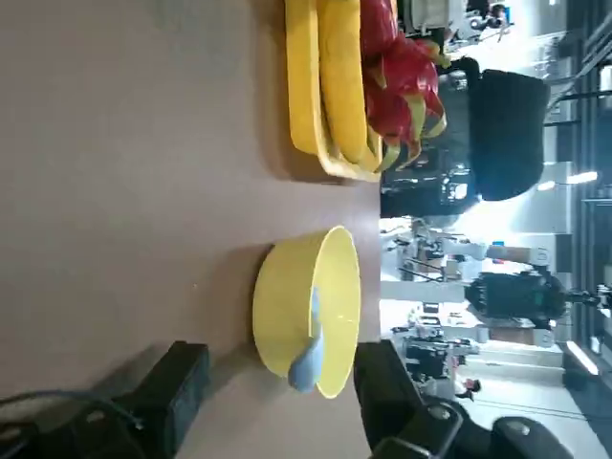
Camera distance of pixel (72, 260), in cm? ~12.8 centimetres
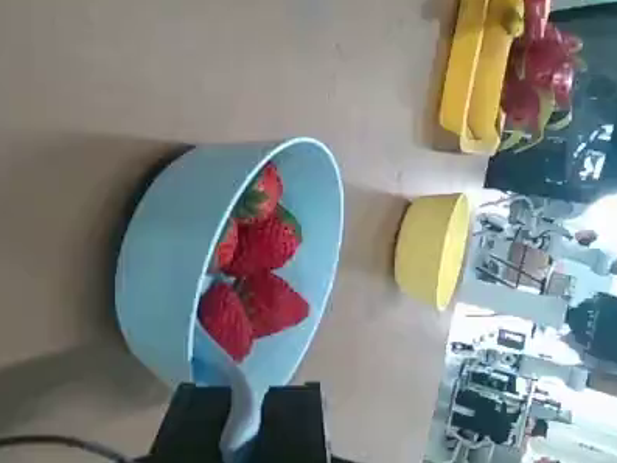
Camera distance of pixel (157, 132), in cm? ~23.0 centimetres
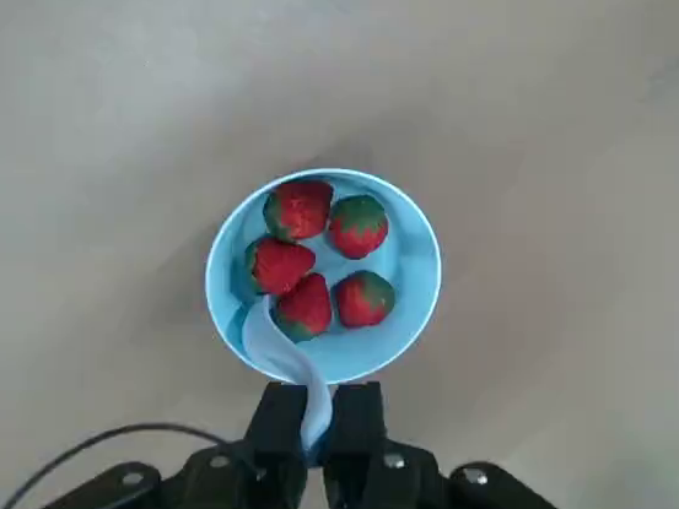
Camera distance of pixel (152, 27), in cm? ~23.1 centimetres
